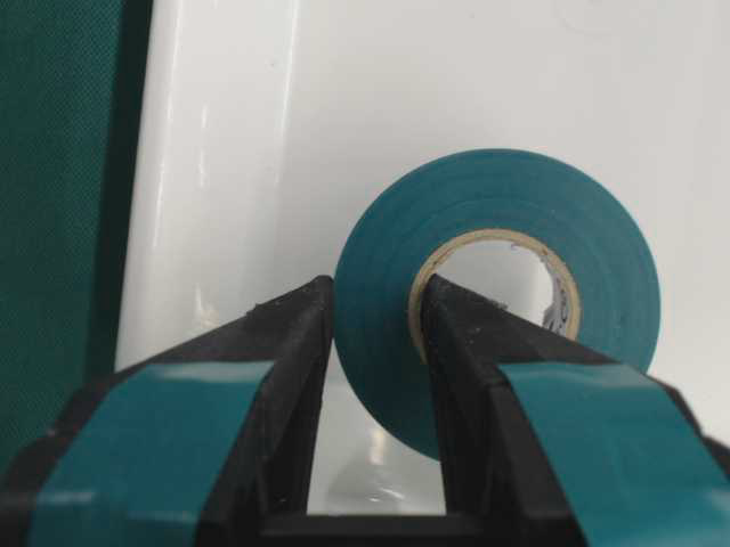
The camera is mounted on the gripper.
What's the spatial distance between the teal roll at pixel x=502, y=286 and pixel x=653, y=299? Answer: About 6.1 cm, straight-line.
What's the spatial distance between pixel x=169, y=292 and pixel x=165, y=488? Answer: About 13.7 cm, straight-line.
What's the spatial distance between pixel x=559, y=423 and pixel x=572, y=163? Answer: About 12.8 cm, straight-line.
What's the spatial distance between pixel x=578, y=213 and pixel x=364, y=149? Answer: About 8.3 cm, straight-line.
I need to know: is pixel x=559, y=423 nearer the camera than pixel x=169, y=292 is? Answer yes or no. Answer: yes
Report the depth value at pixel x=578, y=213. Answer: Close to 14.5 cm.
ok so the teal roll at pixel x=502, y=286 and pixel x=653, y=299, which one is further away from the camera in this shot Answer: I'd go with the teal roll at pixel x=502, y=286.
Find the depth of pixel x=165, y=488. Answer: Roughly 7.3 cm.
